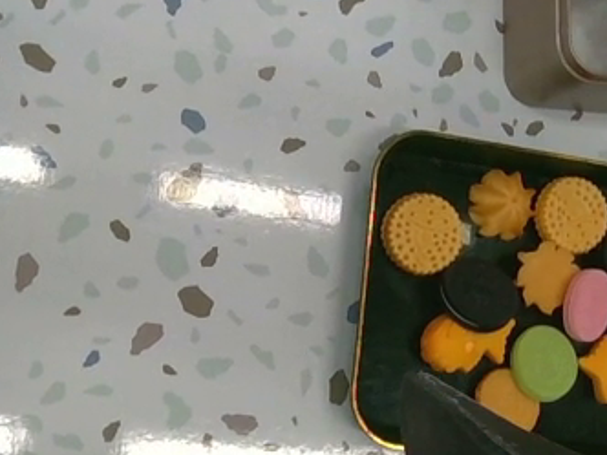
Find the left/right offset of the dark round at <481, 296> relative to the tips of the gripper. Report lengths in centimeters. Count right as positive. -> 15.2
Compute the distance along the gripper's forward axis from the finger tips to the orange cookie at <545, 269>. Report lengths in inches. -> 7.9
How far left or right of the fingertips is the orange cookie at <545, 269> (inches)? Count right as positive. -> 7.8
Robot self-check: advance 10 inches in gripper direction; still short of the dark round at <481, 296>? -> no
